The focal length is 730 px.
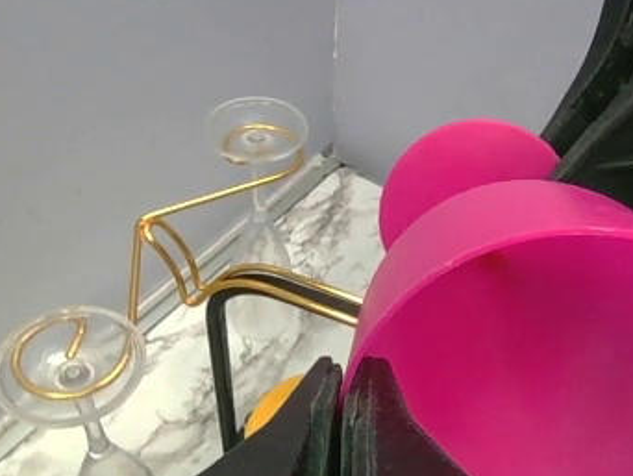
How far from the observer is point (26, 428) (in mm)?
683

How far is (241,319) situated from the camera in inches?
30.38

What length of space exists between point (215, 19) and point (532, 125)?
1.161ft

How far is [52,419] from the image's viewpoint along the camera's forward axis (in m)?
0.343

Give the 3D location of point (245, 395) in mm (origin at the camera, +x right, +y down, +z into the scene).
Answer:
(-68, 152, 703)

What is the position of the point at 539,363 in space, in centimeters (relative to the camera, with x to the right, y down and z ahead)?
(6.0, 3.4, 18.8)

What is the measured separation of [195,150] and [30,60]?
226 mm

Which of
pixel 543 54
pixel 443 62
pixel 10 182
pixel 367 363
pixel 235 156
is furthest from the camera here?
pixel 443 62

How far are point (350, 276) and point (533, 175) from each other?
56.1 centimetres

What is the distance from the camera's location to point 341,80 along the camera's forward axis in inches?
36.82

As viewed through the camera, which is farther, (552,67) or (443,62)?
(443,62)

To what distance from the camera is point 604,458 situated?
0.166 meters

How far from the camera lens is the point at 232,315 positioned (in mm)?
776

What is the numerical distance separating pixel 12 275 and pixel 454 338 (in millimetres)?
533

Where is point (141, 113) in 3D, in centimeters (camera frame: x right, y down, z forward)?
(-15.7, -11.2, 68.4)

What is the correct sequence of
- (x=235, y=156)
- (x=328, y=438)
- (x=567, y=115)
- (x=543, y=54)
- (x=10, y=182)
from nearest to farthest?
(x=328, y=438) < (x=567, y=115) < (x=235, y=156) < (x=10, y=182) < (x=543, y=54)

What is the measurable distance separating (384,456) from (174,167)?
0.690 m

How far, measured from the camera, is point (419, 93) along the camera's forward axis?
87.0cm

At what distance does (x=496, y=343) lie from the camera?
0.192 m

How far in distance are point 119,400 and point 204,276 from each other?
45.8cm

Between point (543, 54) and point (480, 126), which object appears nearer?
point (480, 126)

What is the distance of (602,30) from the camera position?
284 millimetres

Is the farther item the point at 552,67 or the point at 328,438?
the point at 552,67
